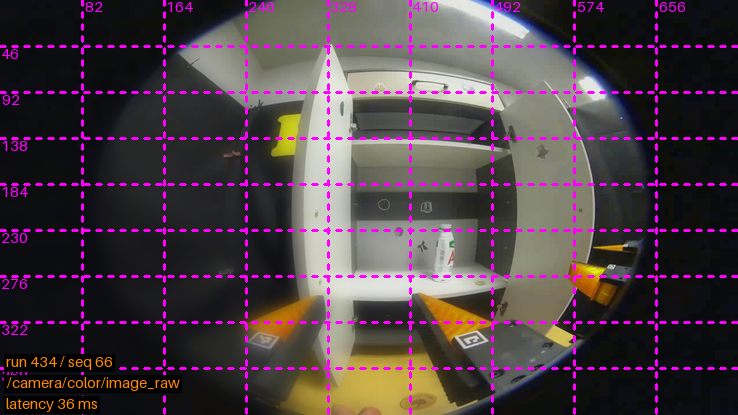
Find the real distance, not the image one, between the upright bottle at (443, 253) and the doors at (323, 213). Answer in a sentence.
It comes to 16.5in.

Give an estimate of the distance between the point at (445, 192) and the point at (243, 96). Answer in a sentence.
That's roughly 56.3in.

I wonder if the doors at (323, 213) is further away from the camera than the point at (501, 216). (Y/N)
N

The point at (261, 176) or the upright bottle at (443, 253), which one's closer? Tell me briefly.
Looks like the upright bottle at (443, 253).

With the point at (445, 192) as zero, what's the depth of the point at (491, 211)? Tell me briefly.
Just about -4.7in.

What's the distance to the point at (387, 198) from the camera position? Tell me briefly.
About 27.2in.

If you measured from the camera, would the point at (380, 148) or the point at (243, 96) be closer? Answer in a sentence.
Pretty sure it's the point at (380, 148).

